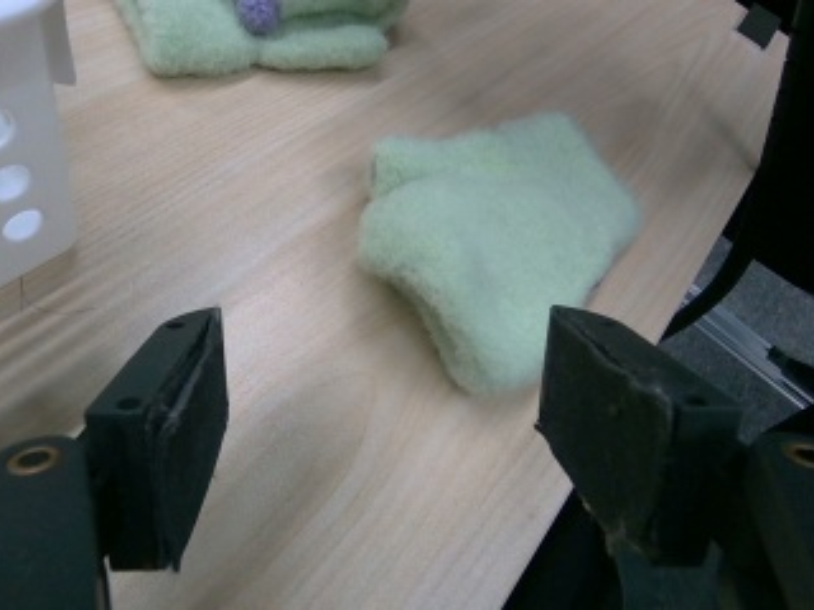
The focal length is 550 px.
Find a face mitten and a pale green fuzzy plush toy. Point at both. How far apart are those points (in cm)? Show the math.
Face mitten: at (499, 224), depth: about 17.3 cm
Pale green fuzzy plush toy: at (199, 36), depth: about 18.7 cm
Gap in the image plane: about 11.8 cm
Depth gap = 18.7 - 17.3 = 1.4 cm
Distance = sqrt(gap in the image plane^2 + depth gap^2) = sqrt(11.8^2 + 1.4^2) = 11.9 cm
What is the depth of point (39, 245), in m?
0.137
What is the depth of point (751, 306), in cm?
121.9
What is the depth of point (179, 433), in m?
0.076
